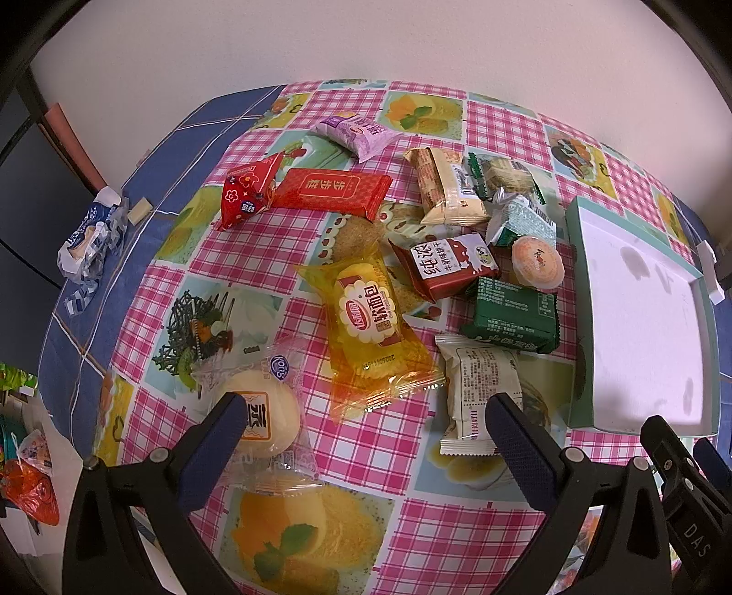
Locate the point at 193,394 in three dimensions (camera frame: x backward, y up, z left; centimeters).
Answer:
(-19.3, -6.5, 14.0)

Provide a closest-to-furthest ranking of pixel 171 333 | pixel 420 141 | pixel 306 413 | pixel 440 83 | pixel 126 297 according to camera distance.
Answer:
pixel 306 413
pixel 171 333
pixel 126 297
pixel 420 141
pixel 440 83

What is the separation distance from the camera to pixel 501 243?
205 mm

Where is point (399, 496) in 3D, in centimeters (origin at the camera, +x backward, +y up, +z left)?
(-15.8, -12.1, -2.3)

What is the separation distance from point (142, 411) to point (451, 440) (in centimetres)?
25.8

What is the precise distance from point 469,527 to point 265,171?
329 mm

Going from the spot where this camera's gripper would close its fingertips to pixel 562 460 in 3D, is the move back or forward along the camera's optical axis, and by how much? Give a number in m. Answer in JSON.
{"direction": "back", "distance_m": 0.072}

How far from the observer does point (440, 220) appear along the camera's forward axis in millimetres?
222

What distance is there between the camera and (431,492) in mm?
158

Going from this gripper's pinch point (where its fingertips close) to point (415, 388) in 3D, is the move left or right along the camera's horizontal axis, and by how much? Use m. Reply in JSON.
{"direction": "right", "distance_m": 0.035}

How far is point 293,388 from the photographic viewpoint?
19.2cm

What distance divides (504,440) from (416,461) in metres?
0.10

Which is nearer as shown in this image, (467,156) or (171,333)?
(171,333)

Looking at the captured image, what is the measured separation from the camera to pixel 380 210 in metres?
0.25

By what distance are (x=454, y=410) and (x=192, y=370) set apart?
204 mm

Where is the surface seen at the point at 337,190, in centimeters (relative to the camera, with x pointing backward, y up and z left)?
(-24.8, 11.8, 2.5)

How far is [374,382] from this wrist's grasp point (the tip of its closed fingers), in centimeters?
4.0

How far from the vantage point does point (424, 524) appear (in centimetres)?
14.8

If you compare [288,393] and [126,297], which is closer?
[288,393]

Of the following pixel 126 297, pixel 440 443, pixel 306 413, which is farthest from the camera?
pixel 126 297

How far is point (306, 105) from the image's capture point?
0.35m

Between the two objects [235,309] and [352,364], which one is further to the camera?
[235,309]

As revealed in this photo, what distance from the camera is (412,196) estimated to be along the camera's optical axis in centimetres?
25.5

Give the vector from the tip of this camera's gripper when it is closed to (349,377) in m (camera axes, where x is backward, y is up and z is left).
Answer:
(-0.033, -0.003, 0.009)

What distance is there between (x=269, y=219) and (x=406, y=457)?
0.792ft

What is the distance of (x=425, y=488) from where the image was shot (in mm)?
159

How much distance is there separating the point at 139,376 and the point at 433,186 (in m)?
0.32
